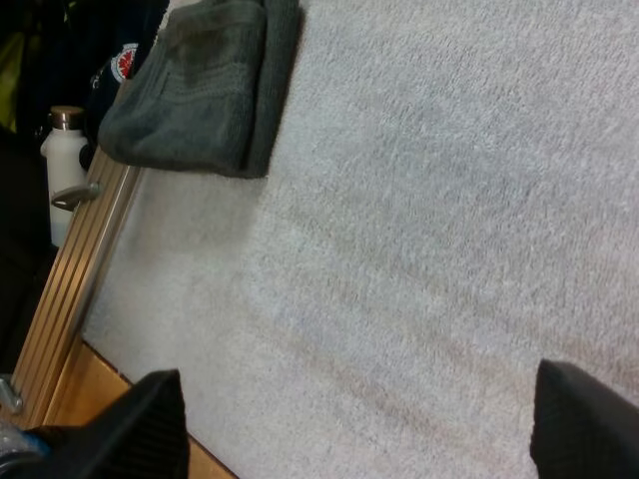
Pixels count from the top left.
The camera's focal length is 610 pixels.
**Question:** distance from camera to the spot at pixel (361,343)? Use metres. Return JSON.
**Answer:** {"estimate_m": 0.375}

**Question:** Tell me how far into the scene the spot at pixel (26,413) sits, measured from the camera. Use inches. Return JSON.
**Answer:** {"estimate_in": 25.1}

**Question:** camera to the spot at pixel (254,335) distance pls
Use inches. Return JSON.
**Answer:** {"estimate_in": 17.3}

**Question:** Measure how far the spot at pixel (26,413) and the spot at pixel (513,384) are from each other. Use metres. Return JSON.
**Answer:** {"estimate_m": 0.534}

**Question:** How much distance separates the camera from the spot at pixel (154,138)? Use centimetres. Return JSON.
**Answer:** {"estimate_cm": 51.7}

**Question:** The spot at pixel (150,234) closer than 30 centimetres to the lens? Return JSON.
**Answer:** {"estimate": false}

